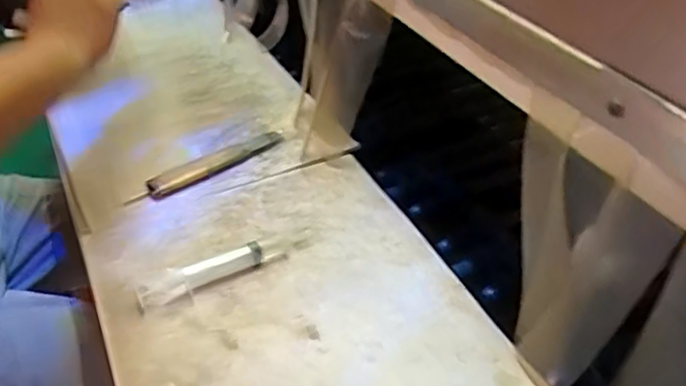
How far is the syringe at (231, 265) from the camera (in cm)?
56.9
